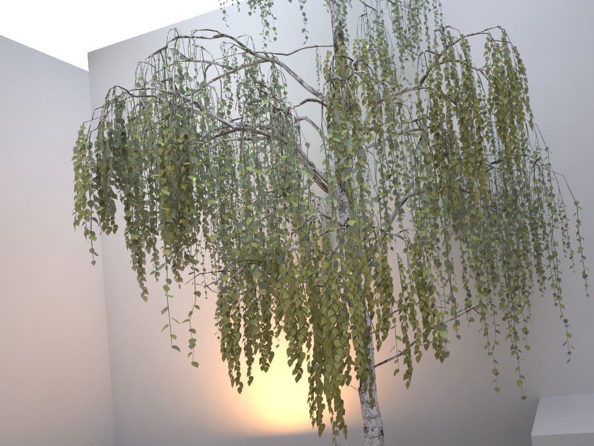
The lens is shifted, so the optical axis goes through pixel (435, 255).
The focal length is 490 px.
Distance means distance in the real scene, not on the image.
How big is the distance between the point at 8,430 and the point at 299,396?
1759mm

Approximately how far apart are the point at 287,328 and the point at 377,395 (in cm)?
171

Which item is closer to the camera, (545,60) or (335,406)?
(335,406)

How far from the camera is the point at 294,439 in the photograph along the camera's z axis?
10.8ft

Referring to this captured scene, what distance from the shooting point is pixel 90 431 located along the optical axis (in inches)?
139

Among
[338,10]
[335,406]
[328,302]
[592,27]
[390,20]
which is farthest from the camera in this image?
[390,20]

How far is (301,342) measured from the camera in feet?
4.98

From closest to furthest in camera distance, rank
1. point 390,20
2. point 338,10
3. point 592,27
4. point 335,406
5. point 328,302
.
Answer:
point 328,302 → point 335,406 → point 338,10 → point 592,27 → point 390,20

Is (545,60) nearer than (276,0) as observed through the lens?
Yes

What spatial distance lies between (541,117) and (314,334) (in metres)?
1.92

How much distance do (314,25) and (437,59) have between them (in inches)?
75.3

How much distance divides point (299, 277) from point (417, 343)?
0.45 meters

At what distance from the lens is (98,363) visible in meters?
3.66

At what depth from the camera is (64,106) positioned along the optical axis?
3.67m

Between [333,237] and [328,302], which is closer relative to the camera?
[328,302]

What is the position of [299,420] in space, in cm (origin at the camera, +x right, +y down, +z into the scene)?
(-89, 111, 330)

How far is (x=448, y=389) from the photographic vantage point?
3032 mm

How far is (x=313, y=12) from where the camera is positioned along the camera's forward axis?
3.37m

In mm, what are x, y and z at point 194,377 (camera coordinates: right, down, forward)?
(-1722, 882, 3537)

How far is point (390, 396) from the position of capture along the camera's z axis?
3.13 m

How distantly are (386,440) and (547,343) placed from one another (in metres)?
1.20

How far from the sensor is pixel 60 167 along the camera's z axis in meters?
3.58

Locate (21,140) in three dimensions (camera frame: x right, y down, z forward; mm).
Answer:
(-2842, -788, 3342)
